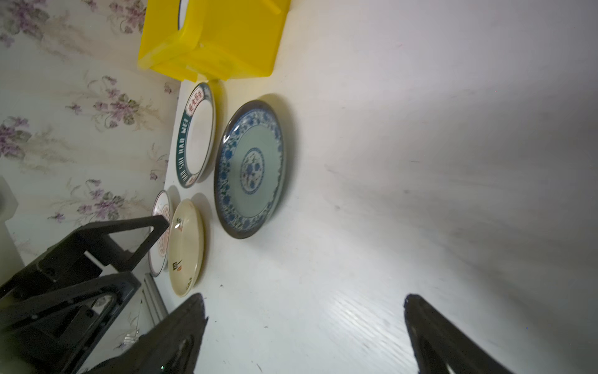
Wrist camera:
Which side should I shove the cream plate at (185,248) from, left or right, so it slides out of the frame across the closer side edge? right
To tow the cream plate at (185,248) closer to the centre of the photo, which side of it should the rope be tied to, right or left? right
